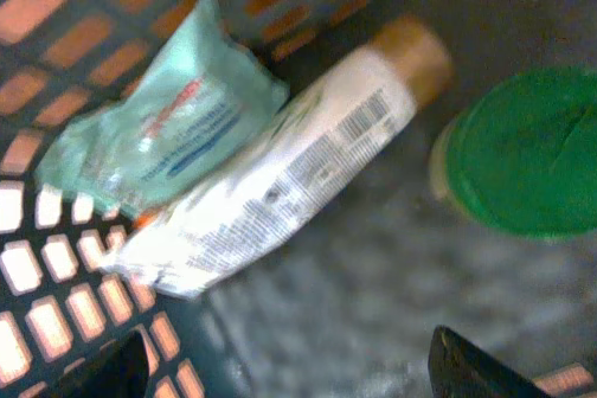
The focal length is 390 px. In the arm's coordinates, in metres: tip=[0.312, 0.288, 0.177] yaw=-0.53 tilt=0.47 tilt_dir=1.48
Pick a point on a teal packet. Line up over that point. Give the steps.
Teal packet: pixel (133, 152)
Where the gripper would land: (341, 259)
Offset right in the picture ≈ -0.097 m
Offset up in the picture ≈ 0.061 m
Picture right, in the arm's axes = (cos(yaw), sin(yaw)) = (cos(-0.53), sin(-0.53)) = (0.863, -0.506)
Picture up, in the arm's axes = (-sin(yaw), cos(yaw)) = (0.506, 0.863)
Move = offset right × picture right + offset up × picture up = -0.097 × (0.863, -0.506) + 0.061 × (0.506, 0.863) = (-0.053, 0.102) m
Goal = tip + move = (0.312, 0.288) + (-0.053, 0.102) = (0.259, 0.390) m
Length of the move = √((-0.053)² + 0.102²) = 0.115 m
Lined up to begin with (within 0.02 m)? 0.115 ≥ 0.02, so no
